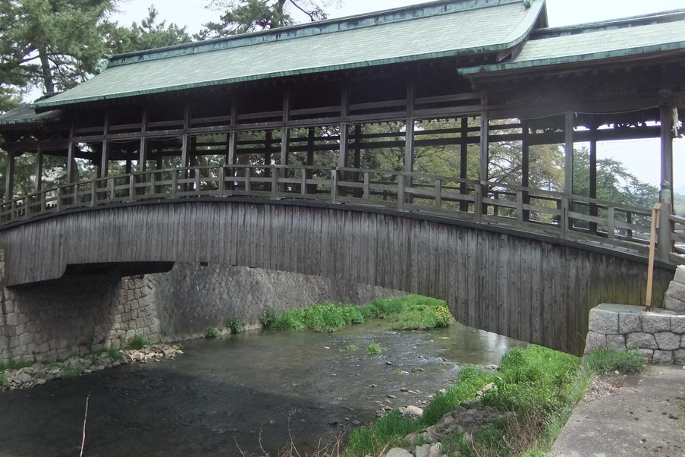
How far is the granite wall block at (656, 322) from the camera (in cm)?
610.5
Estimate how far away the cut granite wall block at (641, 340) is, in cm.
614.8
